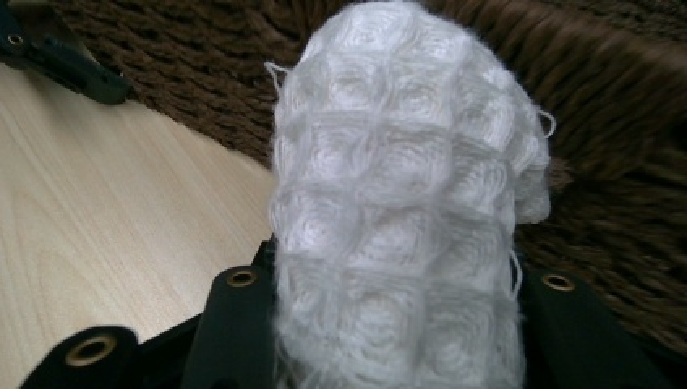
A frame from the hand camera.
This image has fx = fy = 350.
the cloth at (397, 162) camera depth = 6.4 centimeters.
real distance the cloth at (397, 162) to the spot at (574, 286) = 4.5 centimeters.
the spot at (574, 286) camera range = 7.2 centimeters.
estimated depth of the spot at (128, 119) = 20.3 centimeters.
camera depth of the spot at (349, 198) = 6.4 centimeters.
